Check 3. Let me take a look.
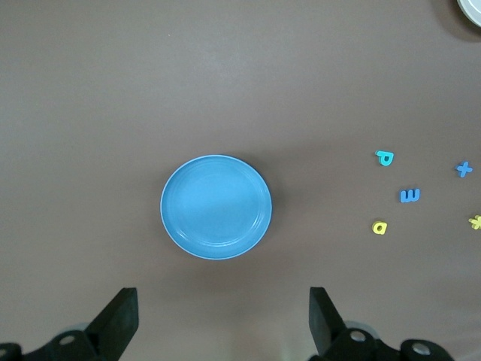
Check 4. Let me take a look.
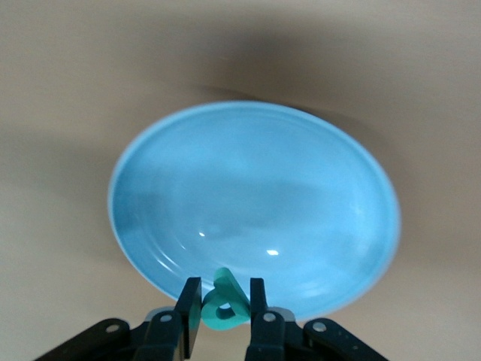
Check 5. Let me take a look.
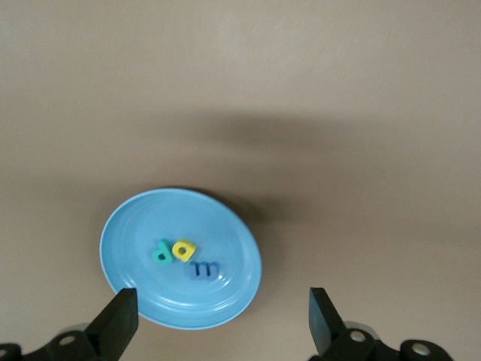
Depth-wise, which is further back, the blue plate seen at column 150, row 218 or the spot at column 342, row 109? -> the blue plate seen at column 150, row 218
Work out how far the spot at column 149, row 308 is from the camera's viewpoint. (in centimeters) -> 38.6 cm
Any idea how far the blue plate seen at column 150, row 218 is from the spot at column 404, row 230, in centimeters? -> 29.8 cm
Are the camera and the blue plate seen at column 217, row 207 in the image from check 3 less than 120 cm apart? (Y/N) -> Y
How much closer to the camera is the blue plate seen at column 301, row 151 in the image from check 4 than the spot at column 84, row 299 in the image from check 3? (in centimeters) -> 39.6 cm
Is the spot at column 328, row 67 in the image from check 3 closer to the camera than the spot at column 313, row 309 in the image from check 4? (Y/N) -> N
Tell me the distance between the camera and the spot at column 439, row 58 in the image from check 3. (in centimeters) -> 49.1 cm
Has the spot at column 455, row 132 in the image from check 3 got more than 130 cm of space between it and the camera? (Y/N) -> N
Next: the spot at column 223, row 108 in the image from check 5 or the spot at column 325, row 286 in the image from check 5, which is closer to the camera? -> the spot at column 223, row 108 in the image from check 5
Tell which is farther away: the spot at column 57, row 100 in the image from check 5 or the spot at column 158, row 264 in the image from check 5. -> the spot at column 158, row 264 in the image from check 5
